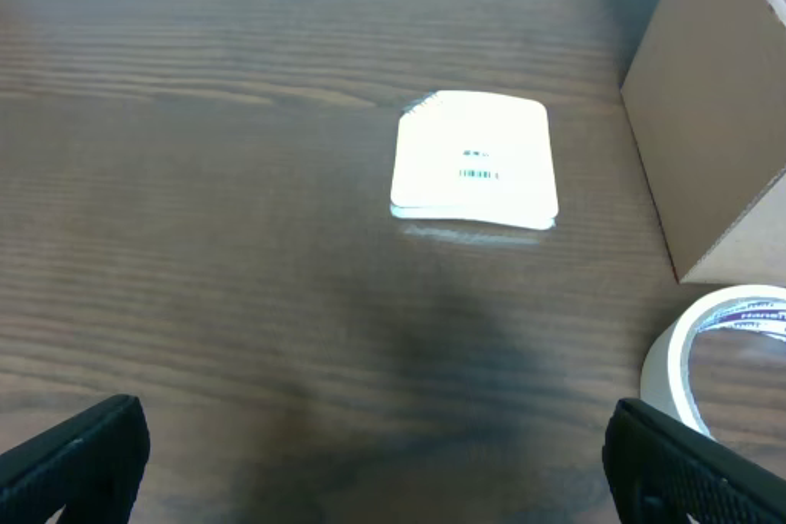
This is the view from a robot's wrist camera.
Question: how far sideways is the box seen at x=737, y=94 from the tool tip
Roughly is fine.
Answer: That's 0.13m right.

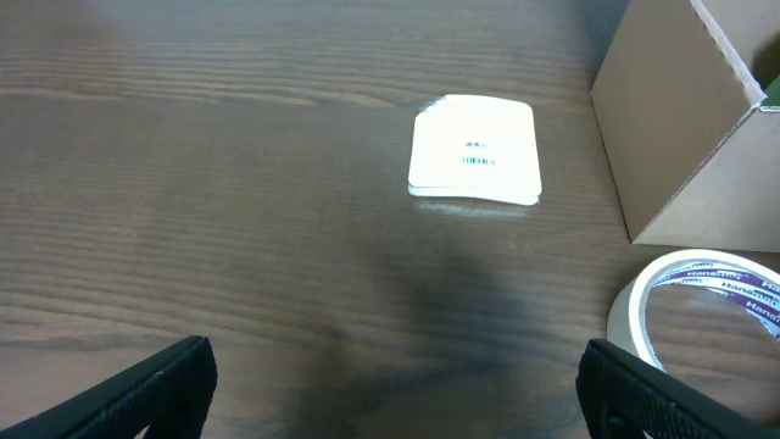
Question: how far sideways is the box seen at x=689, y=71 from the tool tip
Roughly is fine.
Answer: That's 0.13m right.

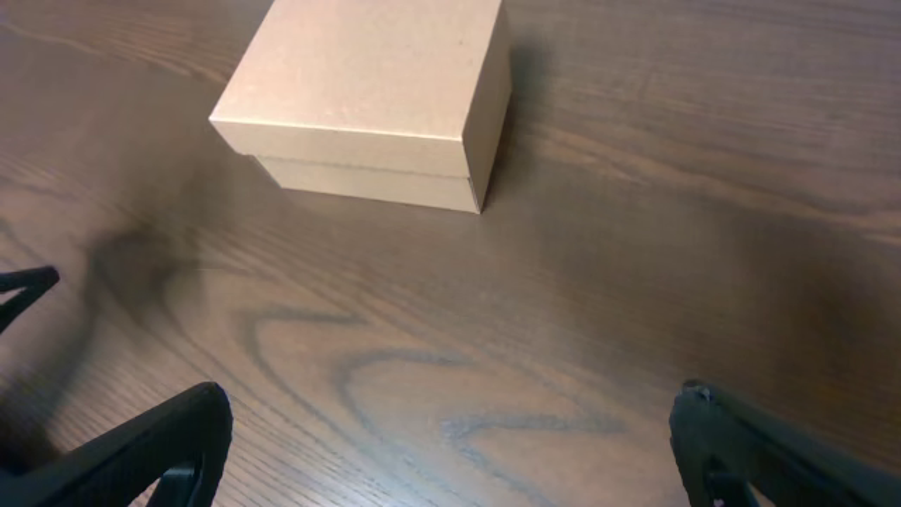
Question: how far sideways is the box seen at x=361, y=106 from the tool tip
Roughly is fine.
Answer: That's 0.06m left.

